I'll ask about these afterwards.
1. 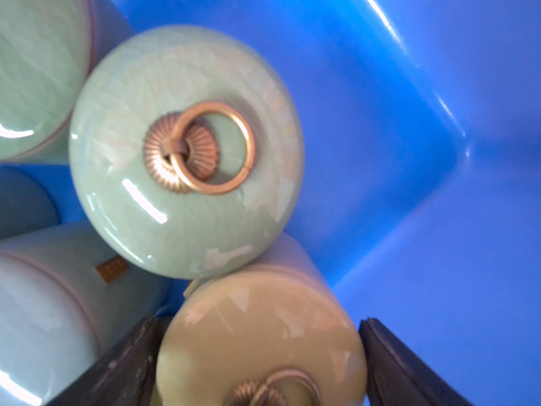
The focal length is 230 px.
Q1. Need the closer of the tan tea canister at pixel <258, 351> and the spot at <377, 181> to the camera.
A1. The tan tea canister at pixel <258, 351>.

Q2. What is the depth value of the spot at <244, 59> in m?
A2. 0.072 m.

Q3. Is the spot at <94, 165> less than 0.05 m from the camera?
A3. No.

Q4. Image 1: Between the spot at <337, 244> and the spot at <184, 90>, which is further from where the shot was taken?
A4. The spot at <337, 244>.

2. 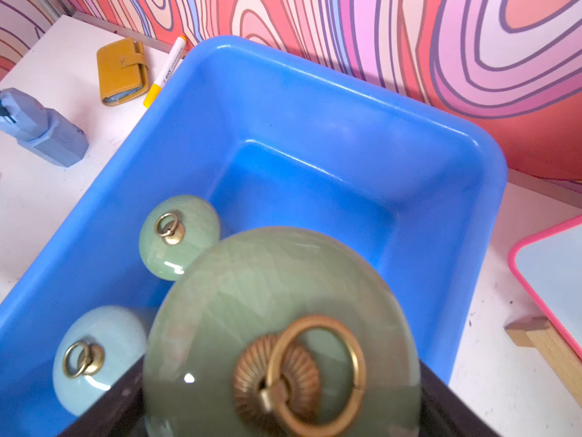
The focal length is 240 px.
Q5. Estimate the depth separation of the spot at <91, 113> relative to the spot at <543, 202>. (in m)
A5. 0.071 m.

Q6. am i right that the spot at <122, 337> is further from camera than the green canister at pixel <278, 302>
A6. Yes.

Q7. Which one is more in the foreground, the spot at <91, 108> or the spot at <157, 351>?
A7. The spot at <157, 351>.

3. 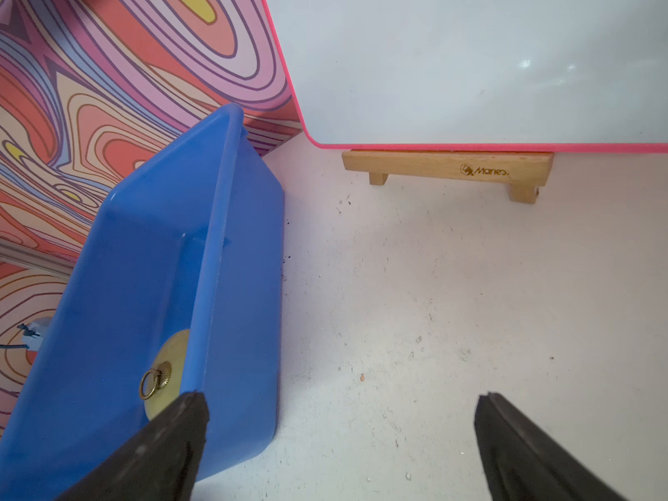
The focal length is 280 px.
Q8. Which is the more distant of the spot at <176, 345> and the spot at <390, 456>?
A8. The spot at <176, 345>.

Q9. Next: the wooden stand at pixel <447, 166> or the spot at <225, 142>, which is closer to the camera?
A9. The wooden stand at pixel <447, 166>.

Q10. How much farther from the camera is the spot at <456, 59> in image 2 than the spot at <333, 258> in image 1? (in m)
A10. 0.111 m.

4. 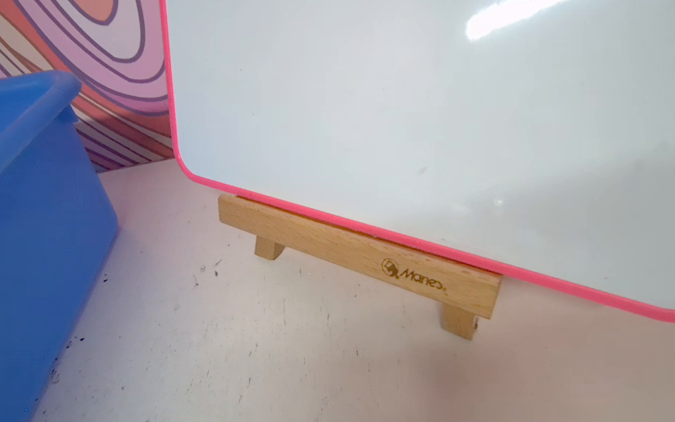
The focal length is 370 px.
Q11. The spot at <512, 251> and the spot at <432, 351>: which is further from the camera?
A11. The spot at <432, 351>.

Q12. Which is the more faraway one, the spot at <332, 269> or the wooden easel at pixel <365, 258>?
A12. The spot at <332, 269>.

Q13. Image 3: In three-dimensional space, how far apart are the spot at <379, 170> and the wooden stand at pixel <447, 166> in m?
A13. 0.075 m.

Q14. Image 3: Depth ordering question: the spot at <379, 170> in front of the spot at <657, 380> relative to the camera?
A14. No.

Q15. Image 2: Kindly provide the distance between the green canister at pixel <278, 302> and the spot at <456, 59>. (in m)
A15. 0.349 m.

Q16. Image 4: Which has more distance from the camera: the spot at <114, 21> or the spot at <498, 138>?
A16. The spot at <114, 21>.

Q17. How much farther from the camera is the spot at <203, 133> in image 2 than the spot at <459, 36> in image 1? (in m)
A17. 0.172 m.

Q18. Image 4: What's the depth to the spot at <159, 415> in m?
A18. 0.221 m.

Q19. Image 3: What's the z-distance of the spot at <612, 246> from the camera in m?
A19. 0.205 m.

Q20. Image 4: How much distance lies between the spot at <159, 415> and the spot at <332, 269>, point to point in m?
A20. 0.145 m.

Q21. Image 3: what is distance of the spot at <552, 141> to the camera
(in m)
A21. 0.200 m.

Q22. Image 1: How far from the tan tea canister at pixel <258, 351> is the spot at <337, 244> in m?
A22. 0.119 m.

